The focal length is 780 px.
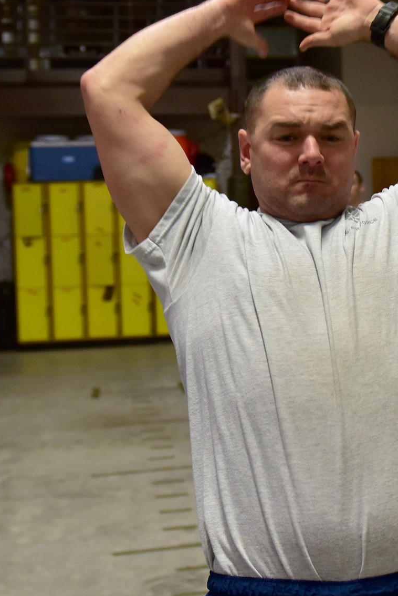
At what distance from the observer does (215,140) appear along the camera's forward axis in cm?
928

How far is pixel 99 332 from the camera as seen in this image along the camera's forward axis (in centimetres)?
881

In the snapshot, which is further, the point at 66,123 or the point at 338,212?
the point at 66,123

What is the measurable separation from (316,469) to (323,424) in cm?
6

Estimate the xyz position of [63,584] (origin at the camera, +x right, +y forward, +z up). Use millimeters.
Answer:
(-510, 3026, -1070)

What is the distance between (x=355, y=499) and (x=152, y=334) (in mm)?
7842

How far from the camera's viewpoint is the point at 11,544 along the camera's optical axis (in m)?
3.40

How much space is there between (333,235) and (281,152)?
0.15 metres

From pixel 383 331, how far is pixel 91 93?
55cm

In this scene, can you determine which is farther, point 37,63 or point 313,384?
point 37,63

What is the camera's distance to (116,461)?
4.49 meters

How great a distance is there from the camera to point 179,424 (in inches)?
205

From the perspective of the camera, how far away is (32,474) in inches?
171

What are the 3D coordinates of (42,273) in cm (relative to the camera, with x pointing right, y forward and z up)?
(-174, 870, 28)

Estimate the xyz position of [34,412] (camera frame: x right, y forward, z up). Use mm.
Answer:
(-1190, 5742, -827)

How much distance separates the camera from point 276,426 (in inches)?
43.1

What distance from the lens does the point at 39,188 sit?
8520mm

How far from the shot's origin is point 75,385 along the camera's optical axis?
6.70 meters

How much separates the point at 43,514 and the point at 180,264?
2.85m

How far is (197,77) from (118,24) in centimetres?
137
